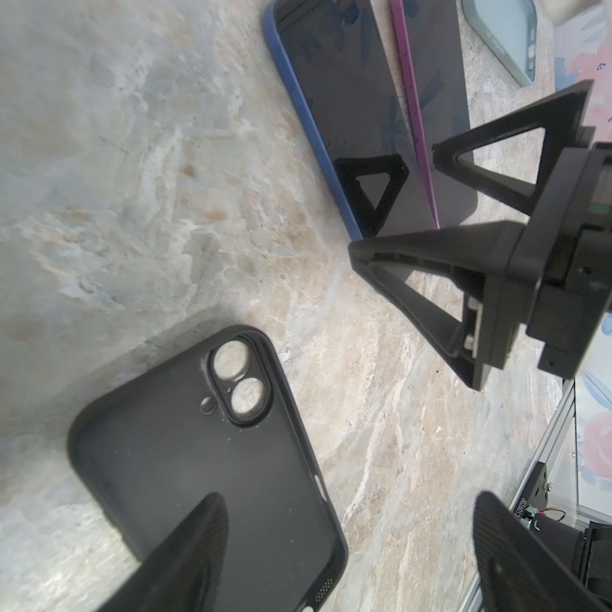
What distance is the black phone case seen at (197, 477) from the robot's fingertips in cm? Tell me briefly. My estimate: 7.8 cm.
